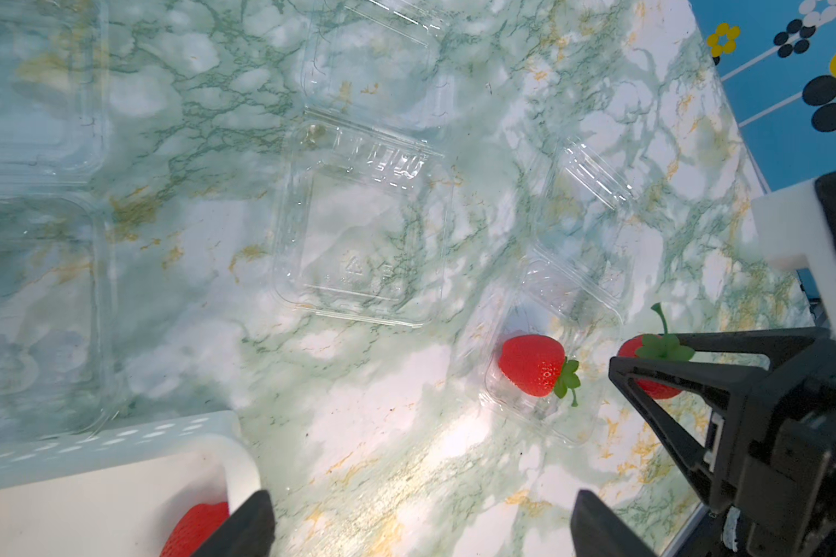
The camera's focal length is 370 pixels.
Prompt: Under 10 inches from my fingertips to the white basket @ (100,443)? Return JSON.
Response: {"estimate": true}

